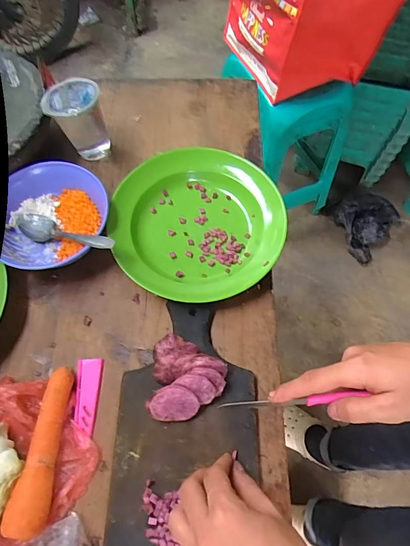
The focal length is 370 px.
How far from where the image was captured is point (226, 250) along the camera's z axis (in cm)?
46.5

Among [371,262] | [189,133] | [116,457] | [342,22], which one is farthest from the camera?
[371,262]

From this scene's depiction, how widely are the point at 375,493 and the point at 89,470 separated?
3.446 feet

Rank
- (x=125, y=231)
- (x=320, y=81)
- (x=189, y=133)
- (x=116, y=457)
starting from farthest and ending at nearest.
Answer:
(x=320, y=81) → (x=189, y=133) → (x=125, y=231) → (x=116, y=457)

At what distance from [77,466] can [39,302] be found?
193 millimetres

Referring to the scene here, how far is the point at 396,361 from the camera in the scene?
30.6 cm

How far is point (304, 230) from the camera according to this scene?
155.5cm

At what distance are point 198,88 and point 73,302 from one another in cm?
41.8

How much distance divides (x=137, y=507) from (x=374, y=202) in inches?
60.66

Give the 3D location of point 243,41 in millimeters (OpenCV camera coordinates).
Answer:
(113, -676, 1071)

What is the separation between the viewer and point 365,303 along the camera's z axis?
1376 millimetres

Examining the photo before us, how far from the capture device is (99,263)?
1.536ft

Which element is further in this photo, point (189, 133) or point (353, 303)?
point (353, 303)

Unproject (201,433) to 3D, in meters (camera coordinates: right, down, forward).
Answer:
(-0.003, 0.162, 0.369)

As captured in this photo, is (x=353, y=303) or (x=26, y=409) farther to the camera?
(x=353, y=303)

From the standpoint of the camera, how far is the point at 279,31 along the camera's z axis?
867mm

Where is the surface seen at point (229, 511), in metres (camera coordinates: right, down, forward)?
(0.018, 0.174, 0.267)

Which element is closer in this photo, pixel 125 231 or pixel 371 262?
pixel 125 231

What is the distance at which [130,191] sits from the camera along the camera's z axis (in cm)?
48.6

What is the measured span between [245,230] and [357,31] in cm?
77.1

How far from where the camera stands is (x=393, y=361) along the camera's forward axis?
0.307 meters

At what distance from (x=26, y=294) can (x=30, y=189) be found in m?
0.146

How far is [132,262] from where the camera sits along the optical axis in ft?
1.404
